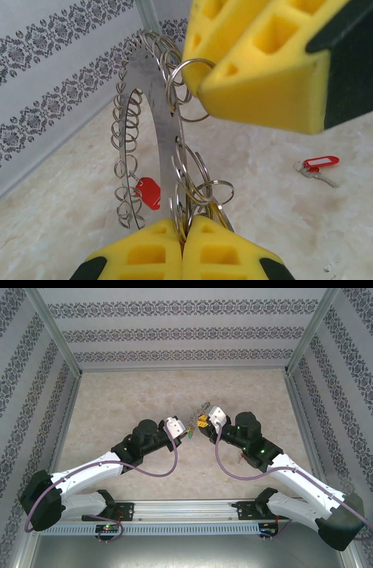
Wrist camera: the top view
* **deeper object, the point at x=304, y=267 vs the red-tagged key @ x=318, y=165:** The red-tagged key @ x=318, y=165
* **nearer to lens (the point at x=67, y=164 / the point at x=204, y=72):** The point at x=204, y=72
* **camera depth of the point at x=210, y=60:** 8.7 centimetres
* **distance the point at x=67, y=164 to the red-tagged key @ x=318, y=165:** 47.6 centimetres
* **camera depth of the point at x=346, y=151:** 37.3 centimetres
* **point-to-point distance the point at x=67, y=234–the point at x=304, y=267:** 34.1 centimetres
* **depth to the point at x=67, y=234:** 38.1 centimetres
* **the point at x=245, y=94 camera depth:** 7.0 centimetres
